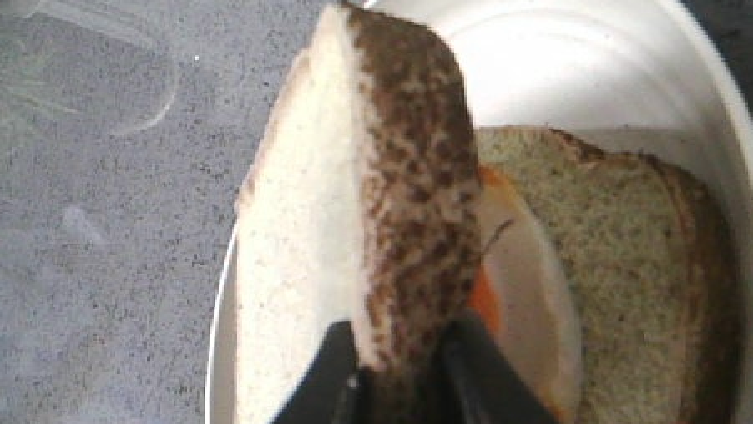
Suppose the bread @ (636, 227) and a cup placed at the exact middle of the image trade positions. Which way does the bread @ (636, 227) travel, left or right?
Left.
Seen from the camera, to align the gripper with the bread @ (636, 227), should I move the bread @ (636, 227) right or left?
Left.
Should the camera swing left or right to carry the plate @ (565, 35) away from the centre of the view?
Left.
